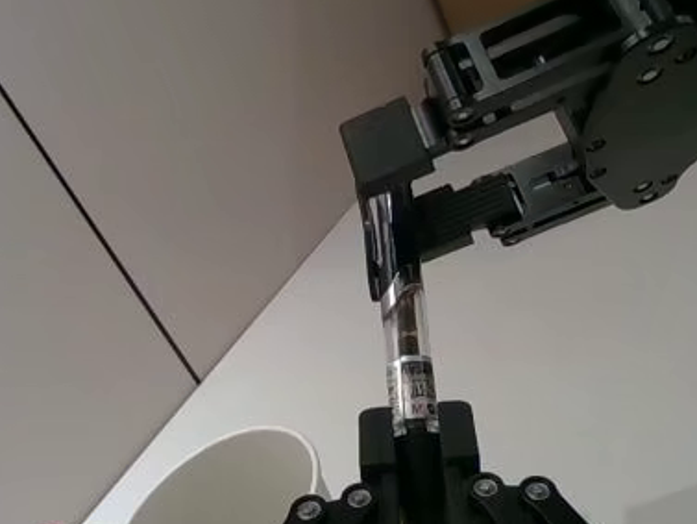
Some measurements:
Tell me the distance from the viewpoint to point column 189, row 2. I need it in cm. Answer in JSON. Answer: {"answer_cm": 61.4}
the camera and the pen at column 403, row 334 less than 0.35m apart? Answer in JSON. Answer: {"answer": true}
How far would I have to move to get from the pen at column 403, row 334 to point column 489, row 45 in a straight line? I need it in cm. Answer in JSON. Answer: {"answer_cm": 6.9}
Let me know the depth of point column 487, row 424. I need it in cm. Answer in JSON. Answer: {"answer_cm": 43.5}
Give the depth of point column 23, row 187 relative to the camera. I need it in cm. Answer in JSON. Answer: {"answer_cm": 49.8}
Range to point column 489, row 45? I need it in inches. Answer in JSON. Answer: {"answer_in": 5.7}
